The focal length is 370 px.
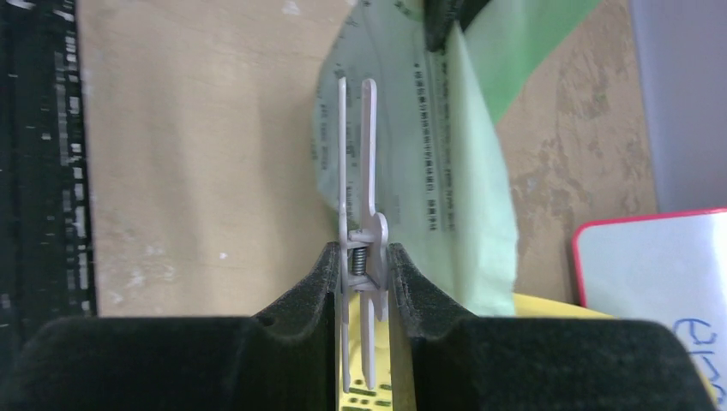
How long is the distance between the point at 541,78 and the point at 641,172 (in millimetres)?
218

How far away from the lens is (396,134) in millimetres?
254

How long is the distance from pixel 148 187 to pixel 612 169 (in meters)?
0.57

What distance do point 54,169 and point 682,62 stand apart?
29.98 inches

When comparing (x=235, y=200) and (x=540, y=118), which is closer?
(x=235, y=200)

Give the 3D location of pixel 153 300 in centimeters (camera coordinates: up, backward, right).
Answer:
(-7.5, -31.0, -18.2)

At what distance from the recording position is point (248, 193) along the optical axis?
1.129 ft

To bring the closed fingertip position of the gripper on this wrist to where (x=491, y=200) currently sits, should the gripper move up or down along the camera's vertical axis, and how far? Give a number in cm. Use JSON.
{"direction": "up", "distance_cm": 2.1}

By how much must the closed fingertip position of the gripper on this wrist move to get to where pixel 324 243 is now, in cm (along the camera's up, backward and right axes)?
(-1.6, -21.6, -4.3)

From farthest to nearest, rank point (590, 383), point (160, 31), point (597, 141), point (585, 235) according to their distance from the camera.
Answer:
point (597, 141) > point (585, 235) > point (160, 31) > point (590, 383)

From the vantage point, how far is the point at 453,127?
0.22 metres

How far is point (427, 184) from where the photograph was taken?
0.25 meters

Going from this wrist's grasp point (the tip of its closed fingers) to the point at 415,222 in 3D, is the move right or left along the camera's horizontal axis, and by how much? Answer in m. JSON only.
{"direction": "right", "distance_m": 0.032}

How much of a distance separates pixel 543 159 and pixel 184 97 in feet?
1.37

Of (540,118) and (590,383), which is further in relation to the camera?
(540,118)

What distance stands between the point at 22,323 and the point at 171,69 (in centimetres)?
23.2

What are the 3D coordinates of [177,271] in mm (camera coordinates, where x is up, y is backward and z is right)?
(-51, -318, -166)

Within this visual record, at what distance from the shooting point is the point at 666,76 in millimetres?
550

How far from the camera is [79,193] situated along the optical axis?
0.30 metres

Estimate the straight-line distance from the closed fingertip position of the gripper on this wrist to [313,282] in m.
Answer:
0.05

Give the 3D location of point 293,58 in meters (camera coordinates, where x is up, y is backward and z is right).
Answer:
(0.153, -0.370, -0.077)

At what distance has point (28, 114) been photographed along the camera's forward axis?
0.941 feet

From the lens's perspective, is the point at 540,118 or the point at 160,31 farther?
the point at 540,118

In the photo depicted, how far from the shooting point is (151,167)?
31.7cm

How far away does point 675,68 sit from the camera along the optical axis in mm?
540

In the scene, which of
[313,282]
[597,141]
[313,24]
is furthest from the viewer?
[597,141]
